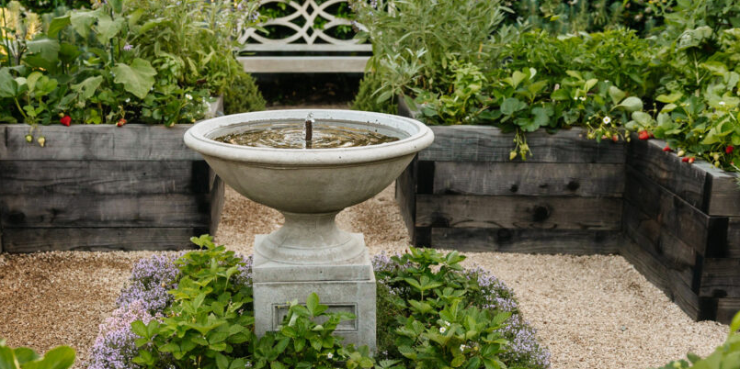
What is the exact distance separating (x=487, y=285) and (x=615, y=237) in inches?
44.2

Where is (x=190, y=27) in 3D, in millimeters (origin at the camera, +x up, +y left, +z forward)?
(847, 969, 4305)

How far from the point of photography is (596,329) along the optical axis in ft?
10.9

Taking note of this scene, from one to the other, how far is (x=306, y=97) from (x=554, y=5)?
8.21 ft

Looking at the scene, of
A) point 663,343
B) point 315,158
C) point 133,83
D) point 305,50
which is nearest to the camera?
point 315,158

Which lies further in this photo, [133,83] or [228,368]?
[133,83]

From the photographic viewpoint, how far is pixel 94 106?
390cm

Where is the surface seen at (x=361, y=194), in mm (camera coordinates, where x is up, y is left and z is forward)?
(-31, 27, 2552)

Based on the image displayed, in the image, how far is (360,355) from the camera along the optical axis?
98.6 inches

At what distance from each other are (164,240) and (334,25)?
164 inches

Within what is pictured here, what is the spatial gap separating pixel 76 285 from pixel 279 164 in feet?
5.61

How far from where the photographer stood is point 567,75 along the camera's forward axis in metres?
4.09

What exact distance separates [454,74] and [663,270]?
4.85ft

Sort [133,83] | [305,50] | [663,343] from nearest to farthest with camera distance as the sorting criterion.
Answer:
[663,343] < [133,83] < [305,50]

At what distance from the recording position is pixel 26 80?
381 cm

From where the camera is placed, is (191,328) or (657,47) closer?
(191,328)

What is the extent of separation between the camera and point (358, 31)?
25.7ft

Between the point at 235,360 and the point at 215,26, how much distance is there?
2.72 metres

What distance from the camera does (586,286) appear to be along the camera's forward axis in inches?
147

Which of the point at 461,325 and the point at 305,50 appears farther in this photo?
the point at 305,50

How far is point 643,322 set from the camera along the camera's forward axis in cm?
337

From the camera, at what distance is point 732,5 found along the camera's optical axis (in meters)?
4.06

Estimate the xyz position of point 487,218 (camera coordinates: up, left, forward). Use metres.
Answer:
(-0.17, -0.58, 4.04)
